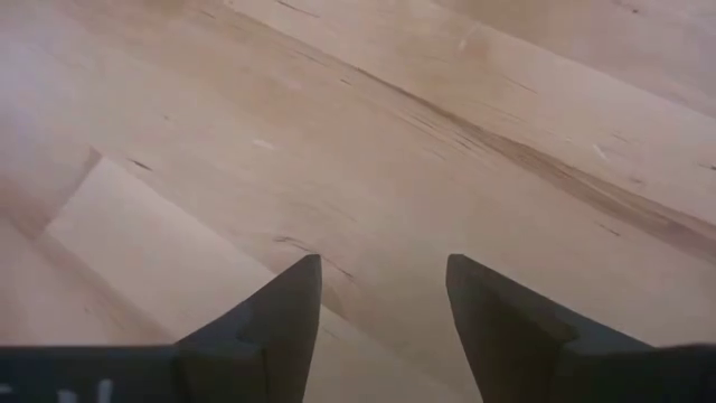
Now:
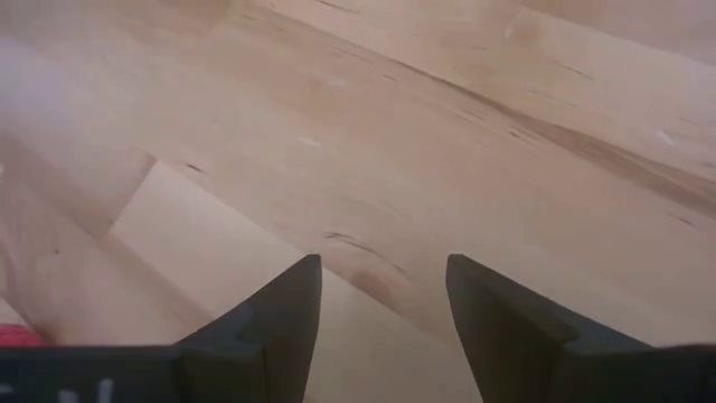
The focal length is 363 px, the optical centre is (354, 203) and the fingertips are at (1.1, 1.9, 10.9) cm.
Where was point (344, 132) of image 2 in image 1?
[298, 136]
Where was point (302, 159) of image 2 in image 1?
[254, 161]
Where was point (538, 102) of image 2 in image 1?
[486, 113]
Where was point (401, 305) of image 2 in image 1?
[347, 309]
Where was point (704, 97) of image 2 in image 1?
[633, 117]
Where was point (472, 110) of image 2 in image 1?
[424, 119]
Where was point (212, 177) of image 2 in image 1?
[160, 176]
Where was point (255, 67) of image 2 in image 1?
[212, 66]
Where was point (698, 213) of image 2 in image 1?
[625, 224]
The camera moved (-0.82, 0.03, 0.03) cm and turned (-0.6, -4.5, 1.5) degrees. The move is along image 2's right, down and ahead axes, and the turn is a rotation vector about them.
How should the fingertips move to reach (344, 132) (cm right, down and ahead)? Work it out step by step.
In image 1: (298, 136)
Lens distortion: small
Corrected for the turn = (298, 136) rotated by (0.6, 4.5, -1.5) degrees = (325, 134)
Shift in x = 325 - 344 = -19 px
Pixels from centre = 325 - 354 = -29 px
Depth = (focal length · move right - pixels from centre · move ahead) / shift = (363 · (-0.82) - (-29) · 0.03) / (-19) = (-297.66 - (-0.87)) / (-19) = -296.79 / (-19) = 15.6 cm
Right of the camera = (x - centre x) · depth / focal length = (344 - 354) · 15.6 / 363 = -0.4 cm
Down from the camera = (y - centre y) · depth / focal length = (132 - 203) · 15.6 / 363 = -3.1 cm
From the fingertips = (right, down, depth) - fingertips = (-0.4, -3.1, 15.6) - (1.1, 1.9, 10.9) = (-1.5, -5.0, 4.7) cm
Between the fingers? no
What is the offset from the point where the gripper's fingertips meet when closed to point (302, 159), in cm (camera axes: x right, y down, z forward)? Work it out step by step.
In image 1: (254, 161)
Lens distortion: small
Corrected for the turn = (254, 161) rotated by (0.6, 4.5, -1.5) degrees = (283, 160)
Shift in x = 283 - 302 = -19 px
Pixels from centre = 283 - 354 = -71 px
Depth = (focal length · move right - pixels from centre · move ahead) / shift = (363 · (-0.82) - (-71) · 0.03) / (-19) = (-297.66 - (-2.13)) / (-19) = -295.53 / (-19) = 15.6 cm
Right of the camera = (x - centre x) · depth / focal length = (302 - 354) · 15.6 / 363 = -2.2 cm
Down from the camera = (y - centre y) · depth / focal length = (159 - 203) · 15.6 / 363 = -1.9 cm
From the fingertips = (right, down, depth) - fingertips = (-2.2, -1.9, 15.6) - (1.1, 1.9, 10.9) = (-3.3, -3.8, 4.7) cm
Between the fingers? no
